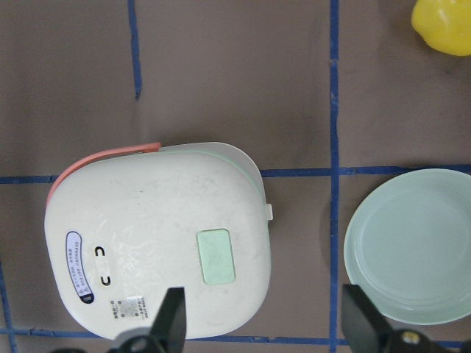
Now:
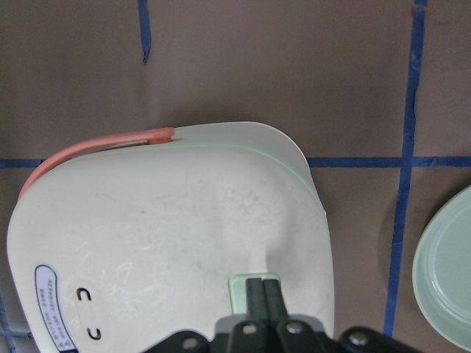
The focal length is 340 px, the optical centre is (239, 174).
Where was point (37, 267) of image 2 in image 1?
[68, 233]
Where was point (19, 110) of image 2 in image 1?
[35, 137]
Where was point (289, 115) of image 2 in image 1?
[247, 138]
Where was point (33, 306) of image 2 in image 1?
[62, 263]
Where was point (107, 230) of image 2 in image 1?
[118, 205]
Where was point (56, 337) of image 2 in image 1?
[78, 286]
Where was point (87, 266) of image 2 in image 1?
[103, 230]
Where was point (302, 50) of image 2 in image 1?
[254, 91]
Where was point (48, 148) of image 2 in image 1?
[57, 167]
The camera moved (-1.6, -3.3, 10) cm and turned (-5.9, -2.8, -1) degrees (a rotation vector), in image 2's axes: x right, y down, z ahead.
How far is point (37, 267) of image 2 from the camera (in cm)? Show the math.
Match in image 1: (68, 233)
Lens distortion: small
With the camera's turn undone = (68, 233) rotated by (5.9, 2.8, 1) degrees = (90, 194)
Disparity in y = 194 - 267 = -73 px
Pixels from centre = 194 - 174 = 20 px
Depth = (focal length * move down - pixels from centre * move ahead) / disparity = (340 * (-3.3) - 20 * 10) / (-73) = (-1122 - 200) / (-73) = -1322 / (-73) = 18.1 cm
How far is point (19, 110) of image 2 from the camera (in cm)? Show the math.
Match in image 1: (35, 137)
Lens distortion: small
With the camera's turn undone = (35, 137) rotated by (5.9, 2.8, 1) degrees = (55, 99)
Disparity in x = 55 - 19 = 36 px
Pixels from centre = 55 - 239 = -184 px
Depth = (focal length * move right - pixels from centre * move ahead) / disparity = (340 * (-1.6) - (-184) * 10) / 36 = (-544 - (-1840)) / 36 = 1296 / 36 = 36.0 cm
